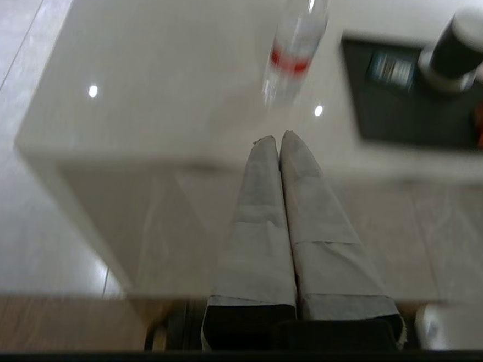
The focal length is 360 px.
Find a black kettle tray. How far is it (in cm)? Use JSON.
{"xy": [414, 116], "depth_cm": 59.4}
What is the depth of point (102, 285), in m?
1.16
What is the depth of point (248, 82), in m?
0.58
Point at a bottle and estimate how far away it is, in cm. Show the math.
Location: (304, 20)
Edge pixels: (277, 25), (319, 42)
Apparent span = √((319 - 277)² + (42 - 25)²) = 45 px
Real span ≈ 6.0 cm
Depth = focal length × real span / apparent span = 360 × 6.0 / 45 = 48.0 cm
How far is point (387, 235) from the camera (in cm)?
133.3
